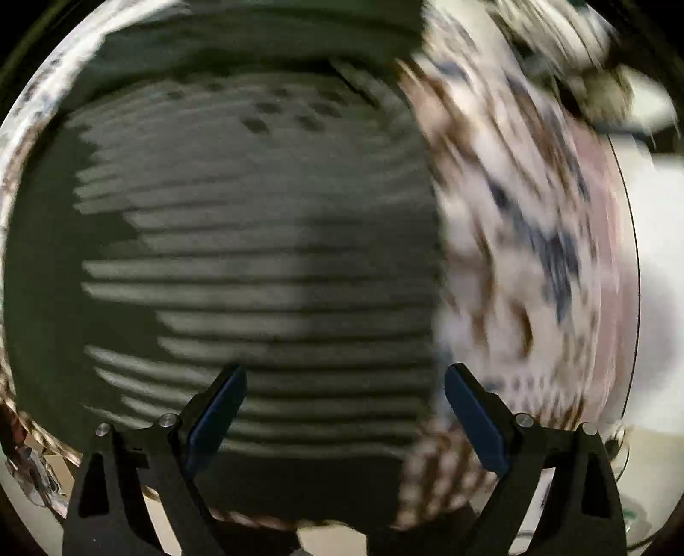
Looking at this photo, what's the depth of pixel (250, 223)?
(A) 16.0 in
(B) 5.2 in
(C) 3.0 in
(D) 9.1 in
(D)
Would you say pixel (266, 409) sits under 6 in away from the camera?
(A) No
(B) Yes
(A)
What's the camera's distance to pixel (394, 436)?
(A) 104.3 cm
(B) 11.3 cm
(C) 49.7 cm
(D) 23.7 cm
(D)
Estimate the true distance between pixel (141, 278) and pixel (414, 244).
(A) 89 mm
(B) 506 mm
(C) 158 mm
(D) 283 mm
(D)
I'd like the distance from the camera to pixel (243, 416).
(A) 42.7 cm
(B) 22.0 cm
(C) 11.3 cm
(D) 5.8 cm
(B)
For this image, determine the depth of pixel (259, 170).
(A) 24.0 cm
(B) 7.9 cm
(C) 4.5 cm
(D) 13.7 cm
(A)
